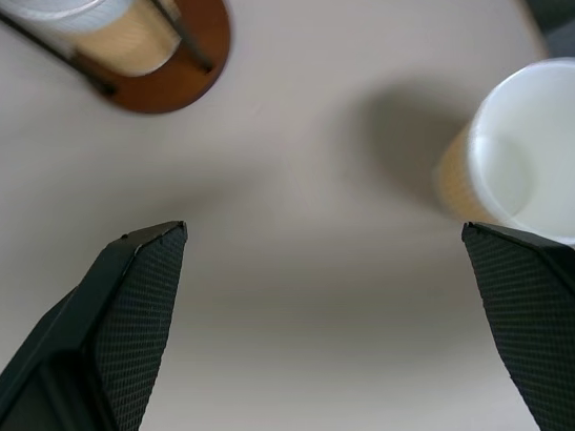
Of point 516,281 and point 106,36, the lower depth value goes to point 516,281.
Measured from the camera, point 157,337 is 0.082 meters away.
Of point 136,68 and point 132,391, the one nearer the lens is point 132,391.
